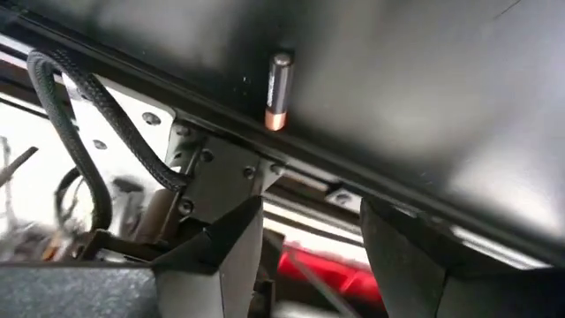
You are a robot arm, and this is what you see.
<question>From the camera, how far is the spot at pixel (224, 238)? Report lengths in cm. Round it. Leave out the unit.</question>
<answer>7</answer>
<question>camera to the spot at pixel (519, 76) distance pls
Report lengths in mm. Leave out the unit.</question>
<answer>110</answer>
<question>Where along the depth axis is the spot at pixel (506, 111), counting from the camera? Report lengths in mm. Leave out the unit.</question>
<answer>125</answer>
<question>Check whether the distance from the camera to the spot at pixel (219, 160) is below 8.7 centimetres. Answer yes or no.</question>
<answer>no</answer>
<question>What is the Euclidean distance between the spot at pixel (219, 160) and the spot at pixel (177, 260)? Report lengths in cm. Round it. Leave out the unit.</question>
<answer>9</answer>
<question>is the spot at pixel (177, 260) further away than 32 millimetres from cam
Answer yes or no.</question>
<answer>yes</answer>
